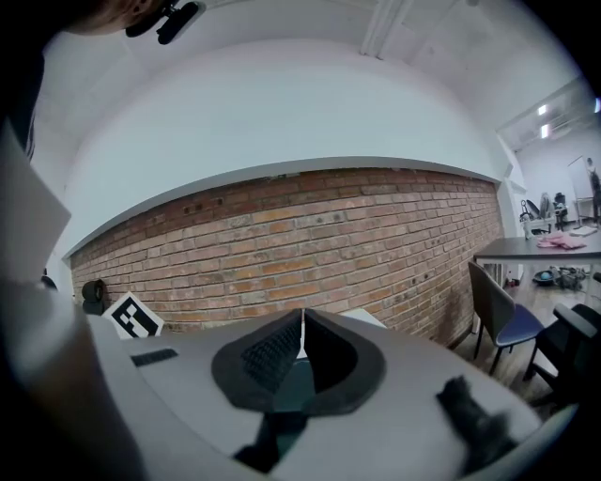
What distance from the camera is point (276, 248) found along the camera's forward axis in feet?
2.036

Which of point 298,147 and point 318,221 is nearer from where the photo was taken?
point 298,147

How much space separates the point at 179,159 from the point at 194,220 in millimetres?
301

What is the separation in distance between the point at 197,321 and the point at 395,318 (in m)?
1.040

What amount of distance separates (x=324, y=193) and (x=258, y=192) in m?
0.312

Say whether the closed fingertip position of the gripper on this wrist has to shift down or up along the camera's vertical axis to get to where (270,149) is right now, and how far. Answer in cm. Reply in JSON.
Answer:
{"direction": "up", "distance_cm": 42.0}

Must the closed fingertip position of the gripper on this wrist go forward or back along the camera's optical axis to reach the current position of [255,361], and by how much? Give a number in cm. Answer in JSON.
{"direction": "back", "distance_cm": 5.4}

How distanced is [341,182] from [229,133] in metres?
0.575

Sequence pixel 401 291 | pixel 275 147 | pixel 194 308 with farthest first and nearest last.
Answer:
pixel 401 291, pixel 194 308, pixel 275 147

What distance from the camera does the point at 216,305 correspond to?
0.575m

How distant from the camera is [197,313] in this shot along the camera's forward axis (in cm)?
56.2

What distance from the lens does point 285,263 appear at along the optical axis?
61.8 centimetres

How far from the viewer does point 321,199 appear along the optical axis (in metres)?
0.655

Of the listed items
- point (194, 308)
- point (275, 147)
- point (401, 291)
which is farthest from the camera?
point (401, 291)

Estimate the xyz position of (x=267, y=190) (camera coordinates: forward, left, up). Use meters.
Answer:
(0.637, 0.166, 0.237)

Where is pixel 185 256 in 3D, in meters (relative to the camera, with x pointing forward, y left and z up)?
(0.581, 0.575, -0.076)

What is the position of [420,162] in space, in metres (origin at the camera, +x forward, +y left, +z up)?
(0.605, -0.665, 0.438)

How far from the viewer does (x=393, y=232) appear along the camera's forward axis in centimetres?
67.5

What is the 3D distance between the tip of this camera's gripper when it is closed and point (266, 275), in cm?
53.4

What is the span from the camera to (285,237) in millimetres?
627

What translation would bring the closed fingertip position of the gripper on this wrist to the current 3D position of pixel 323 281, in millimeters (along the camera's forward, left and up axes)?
(518, -102, -132)

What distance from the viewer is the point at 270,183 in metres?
0.641

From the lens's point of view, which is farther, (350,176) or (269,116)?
(350,176)

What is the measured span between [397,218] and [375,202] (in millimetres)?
161

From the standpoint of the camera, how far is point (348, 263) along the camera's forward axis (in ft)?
2.101

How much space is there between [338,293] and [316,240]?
0.265m

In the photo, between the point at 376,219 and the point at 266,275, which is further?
the point at 376,219
